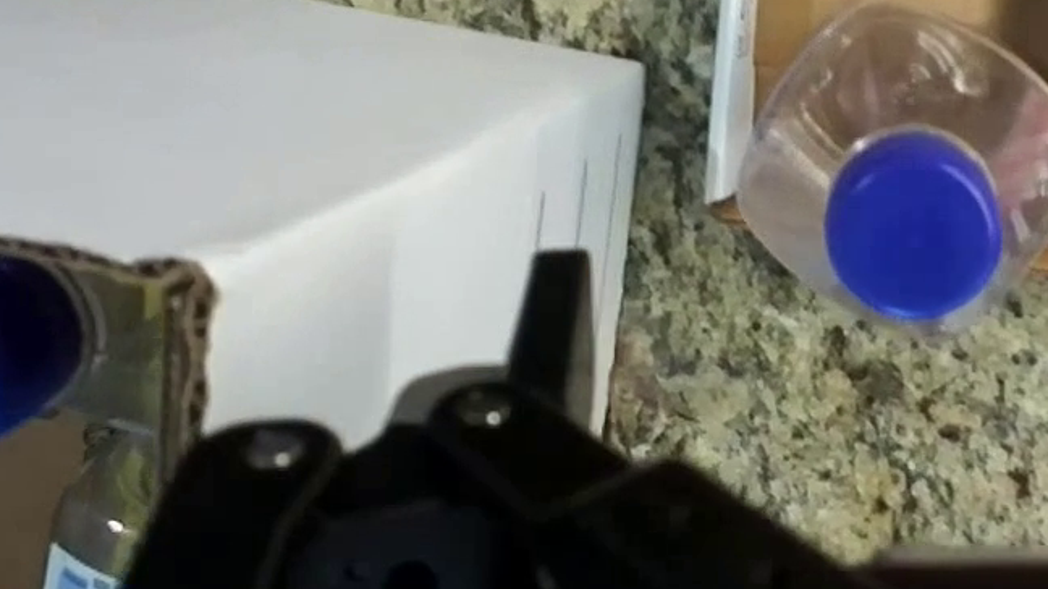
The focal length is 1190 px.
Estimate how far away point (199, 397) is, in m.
0.140
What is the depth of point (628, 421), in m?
0.416
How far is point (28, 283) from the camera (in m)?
0.189
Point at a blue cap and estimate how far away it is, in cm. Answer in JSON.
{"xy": [911, 225], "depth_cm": 19.9}
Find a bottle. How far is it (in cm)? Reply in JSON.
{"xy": [911, 161], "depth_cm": 20.0}
